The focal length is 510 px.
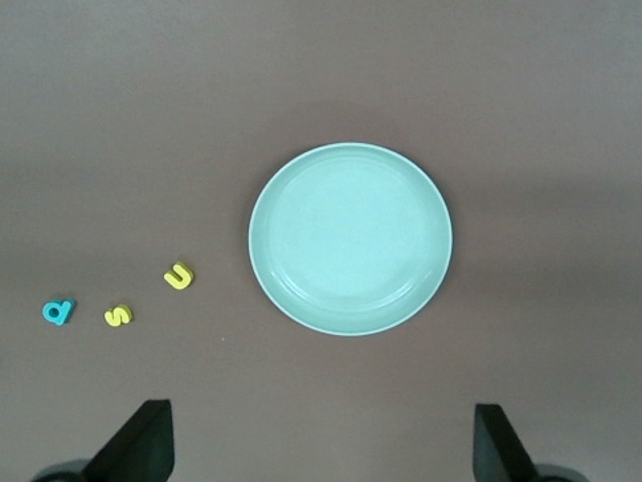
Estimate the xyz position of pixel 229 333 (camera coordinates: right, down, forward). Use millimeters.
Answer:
(-98, 99, 567)

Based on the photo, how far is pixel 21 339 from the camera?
1.919 ft

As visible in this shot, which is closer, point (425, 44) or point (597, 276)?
point (425, 44)

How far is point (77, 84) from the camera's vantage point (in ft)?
1.619

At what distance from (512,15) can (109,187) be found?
1.372 feet

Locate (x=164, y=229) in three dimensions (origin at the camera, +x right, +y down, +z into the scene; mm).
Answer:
(-157, -12, 533)

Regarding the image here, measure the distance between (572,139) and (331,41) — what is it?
24.7 cm

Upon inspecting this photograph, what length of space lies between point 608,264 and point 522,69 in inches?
8.71

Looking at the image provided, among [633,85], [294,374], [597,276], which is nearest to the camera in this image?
[633,85]

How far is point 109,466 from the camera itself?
119 mm

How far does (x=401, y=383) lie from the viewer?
571 mm

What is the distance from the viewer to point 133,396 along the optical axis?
1.971 feet

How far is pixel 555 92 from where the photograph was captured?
460 millimetres

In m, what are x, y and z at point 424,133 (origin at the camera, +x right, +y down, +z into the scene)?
(0.099, -0.103, 0.482)

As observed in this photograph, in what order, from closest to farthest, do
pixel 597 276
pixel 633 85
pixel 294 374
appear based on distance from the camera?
pixel 633 85
pixel 597 276
pixel 294 374

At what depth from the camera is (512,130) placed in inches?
18.68

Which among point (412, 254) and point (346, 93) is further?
point (412, 254)

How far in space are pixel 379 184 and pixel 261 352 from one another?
0.227m

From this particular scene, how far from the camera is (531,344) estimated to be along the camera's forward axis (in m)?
0.544

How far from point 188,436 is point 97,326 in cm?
16.5

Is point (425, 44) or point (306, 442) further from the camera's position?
point (306, 442)

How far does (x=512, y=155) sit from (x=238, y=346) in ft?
1.148

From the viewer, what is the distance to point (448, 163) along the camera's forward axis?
0.489 m
